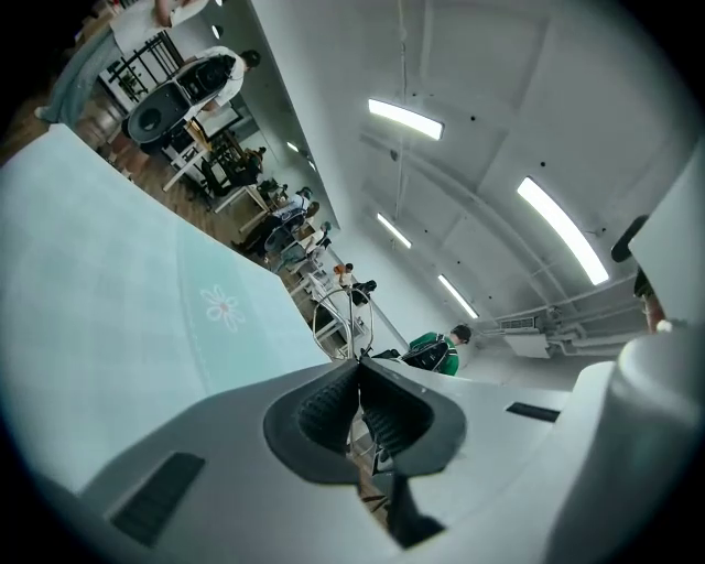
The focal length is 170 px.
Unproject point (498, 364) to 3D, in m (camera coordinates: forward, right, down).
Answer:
(2.485, 2.849, 1.697)

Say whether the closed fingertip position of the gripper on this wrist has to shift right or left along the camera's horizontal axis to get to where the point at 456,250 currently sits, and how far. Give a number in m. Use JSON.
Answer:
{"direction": "right", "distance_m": 2.221}

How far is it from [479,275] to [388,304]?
7.324ft

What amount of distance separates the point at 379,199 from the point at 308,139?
2.466 m

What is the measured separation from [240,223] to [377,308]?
3.670 metres

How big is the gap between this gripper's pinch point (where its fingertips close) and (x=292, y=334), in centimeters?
60.3

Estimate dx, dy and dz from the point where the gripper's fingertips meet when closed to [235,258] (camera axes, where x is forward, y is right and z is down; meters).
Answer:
(0.472, -0.489, -0.136)

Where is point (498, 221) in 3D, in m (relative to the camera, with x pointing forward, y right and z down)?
(2.043, 2.230, -0.888)

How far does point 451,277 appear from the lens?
147.85 inches

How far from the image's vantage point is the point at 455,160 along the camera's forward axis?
2.118 m

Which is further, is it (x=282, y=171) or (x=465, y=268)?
(x=282, y=171)

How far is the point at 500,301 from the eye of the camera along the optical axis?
2852mm

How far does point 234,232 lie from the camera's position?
7.915 feet

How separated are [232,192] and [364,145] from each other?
3.028 metres

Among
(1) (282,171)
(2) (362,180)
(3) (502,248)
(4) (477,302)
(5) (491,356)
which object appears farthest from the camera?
(1) (282,171)

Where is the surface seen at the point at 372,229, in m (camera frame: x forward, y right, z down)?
(4.933, 0.544, -1.503)

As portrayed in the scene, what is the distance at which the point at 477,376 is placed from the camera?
2583 mm

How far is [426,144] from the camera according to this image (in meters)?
2.313

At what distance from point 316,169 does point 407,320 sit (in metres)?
4.149

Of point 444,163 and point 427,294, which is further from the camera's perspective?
point 427,294

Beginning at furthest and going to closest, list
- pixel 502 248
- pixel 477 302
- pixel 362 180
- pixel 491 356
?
pixel 362 180, pixel 477 302, pixel 491 356, pixel 502 248

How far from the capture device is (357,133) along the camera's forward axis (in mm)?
2978

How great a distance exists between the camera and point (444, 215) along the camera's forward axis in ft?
10.012

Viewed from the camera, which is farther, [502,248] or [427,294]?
[427,294]

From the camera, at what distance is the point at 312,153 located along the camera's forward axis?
114.25 inches

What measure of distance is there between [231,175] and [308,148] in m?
1.660

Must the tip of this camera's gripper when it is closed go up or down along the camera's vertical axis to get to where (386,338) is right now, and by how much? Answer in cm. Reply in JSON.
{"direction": "down", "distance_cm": 138.8}
